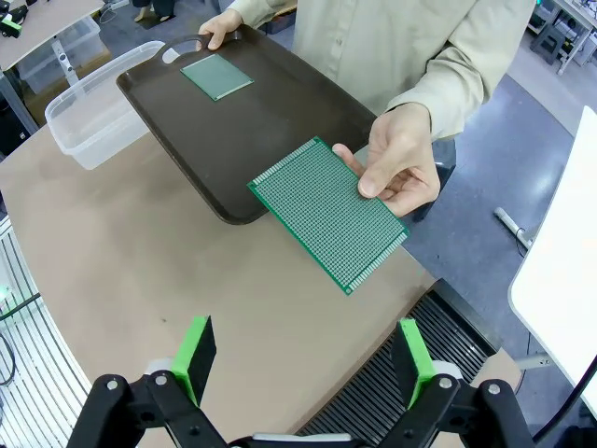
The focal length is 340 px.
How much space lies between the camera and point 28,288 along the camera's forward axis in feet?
2.039

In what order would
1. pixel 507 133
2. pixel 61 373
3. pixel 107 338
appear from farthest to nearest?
pixel 507 133, pixel 61 373, pixel 107 338

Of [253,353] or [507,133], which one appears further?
[507,133]

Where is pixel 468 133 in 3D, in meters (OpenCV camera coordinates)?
(1.151, -0.683, 1.984)

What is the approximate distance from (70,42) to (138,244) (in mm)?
1605

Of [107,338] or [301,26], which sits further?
[301,26]

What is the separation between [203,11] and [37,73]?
1506 millimetres

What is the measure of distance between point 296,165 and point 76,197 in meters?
0.550

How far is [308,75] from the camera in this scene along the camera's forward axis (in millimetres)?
533

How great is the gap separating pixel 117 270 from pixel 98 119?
40.2 cm

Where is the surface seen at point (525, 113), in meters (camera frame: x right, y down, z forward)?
(1.890, -1.012, 2.192)

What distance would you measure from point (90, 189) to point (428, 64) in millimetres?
673

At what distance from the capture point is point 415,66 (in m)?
0.461

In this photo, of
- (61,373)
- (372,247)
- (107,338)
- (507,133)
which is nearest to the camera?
(372,247)

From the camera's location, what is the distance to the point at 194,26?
210.9 centimetres

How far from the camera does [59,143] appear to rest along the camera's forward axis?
0.525m

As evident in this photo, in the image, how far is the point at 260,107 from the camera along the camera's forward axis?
1.651ft

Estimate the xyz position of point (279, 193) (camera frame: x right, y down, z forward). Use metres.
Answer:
(-0.016, -0.035, 0.281)

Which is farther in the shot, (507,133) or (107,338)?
(507,133)

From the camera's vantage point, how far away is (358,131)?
511mm

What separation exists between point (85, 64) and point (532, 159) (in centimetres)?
302.4

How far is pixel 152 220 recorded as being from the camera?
1.930 feet

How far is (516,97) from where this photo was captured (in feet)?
7.410
